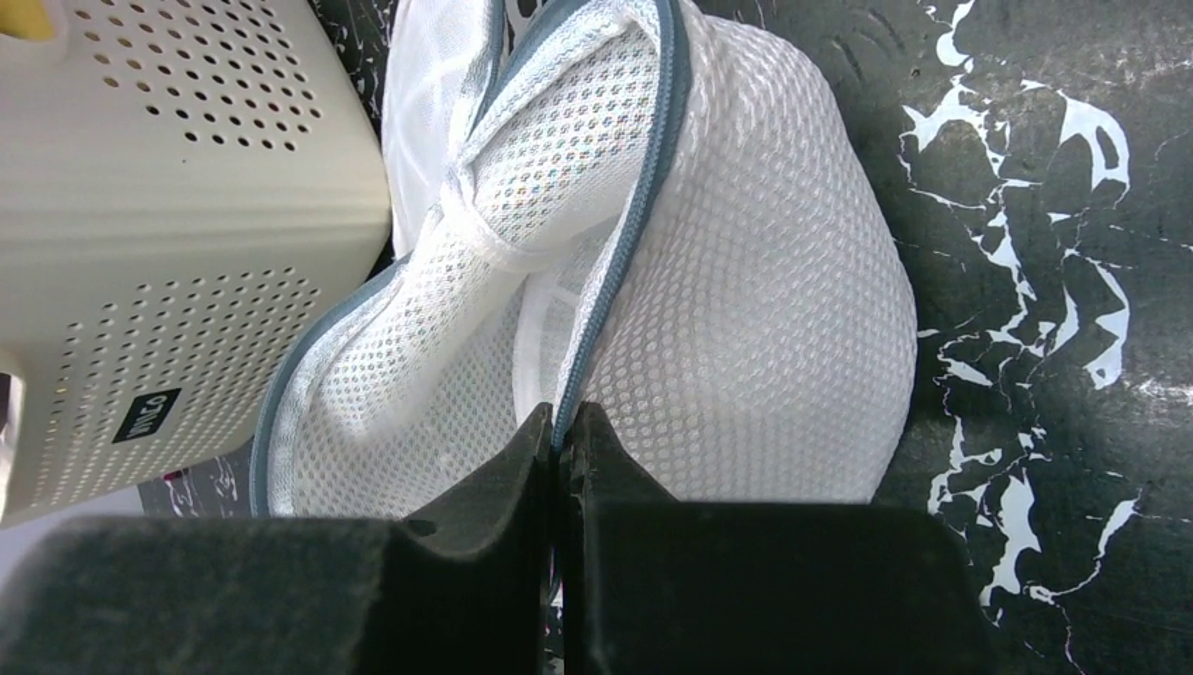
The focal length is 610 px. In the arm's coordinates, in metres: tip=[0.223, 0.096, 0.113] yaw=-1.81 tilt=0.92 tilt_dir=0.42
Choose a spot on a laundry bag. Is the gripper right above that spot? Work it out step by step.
Laundry bag: pixel (647, 270)
Spot straight below the gripper: (738, 347)
Offset right in the picture ≈ 0.024 m (measured in the arm's xy plane; from this camera angle, the point appears left of the landing spot)
Offset up in the picture ≈ 0.036 m
Picture right, in the arm's axes = (cos(yaw), sin(yaw)) = (cos(-1.81), sin(-1.81)) = (-0.237, -0.972)
Picture up, in the arm's axes = (-sin(yaw), cos(yaw)) = (0.972, -0.237)
Move = offset right × picture right + offset up × picture up = 0.024 × (-0.237, -0.972) + 0.036 × (0.972, -0.237) = (0.029, -0.032) m
Target = tip + move = (0.223, 0.096) + (0.029, -0.032) = (0.252, 0.064) m
Distance to move = √(0.029² + (-0.032)²) = 0.043 m
Lined up (within 0.02 m)? 0.043 ≥ 0.02, so no
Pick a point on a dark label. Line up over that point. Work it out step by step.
Dark label: pixel (147, 415)
Spot straight below the gripper: (738, 347)
Offset right in the picture ≈ -0.289 m
Offset up in the picture ≈ -0.057 m
Picture right, in the arm's axes = (cos(yaw), sin(yaw)) = (cos(-1.81), sin(-1.81)) = (-0.237, -0.972)
Picture up, in the arm's axes = (-sin(yaw), cos(yaw)) = (0.972, -0.237)
Move = offset right × picture right + offset up × picture up = -0.289 × (-0.237, -0.972) + (-0.057) × (0.972, -0.237) = (0.013, 0.294) m
Target = tip + move = (0.223, 0.096) + (0.013, 0.294) = (0.236, 0.390) m
Distance to move = √(0.013² + 0.294²) = 0.294 m
Lined up to begin with (within 0.02 m)? 0.294 ≥ 0.02, so no
